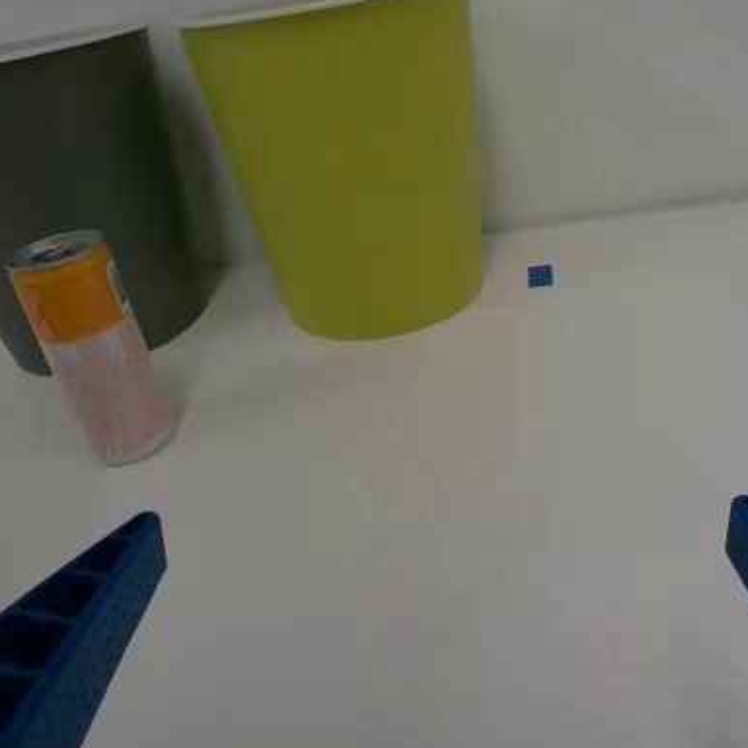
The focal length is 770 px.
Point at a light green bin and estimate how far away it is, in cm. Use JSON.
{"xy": [355, 158], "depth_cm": 48.1}
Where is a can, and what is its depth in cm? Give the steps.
Position in the image: (100, 347)
Edges: (48, 238), (141, 458)
Apparent size = sqrt((141 - 48)^2 + (458 - 238)^2) = 239 px
True size ≈ 13.9 cm
Depth = focal length * true size / apparent size = 770 * 13.9 / 239 = 44.8 cm
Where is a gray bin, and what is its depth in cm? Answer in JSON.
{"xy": [82, 178], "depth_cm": 51.3}
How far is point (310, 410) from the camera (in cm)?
48.1
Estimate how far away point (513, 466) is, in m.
0.403
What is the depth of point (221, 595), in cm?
35.2
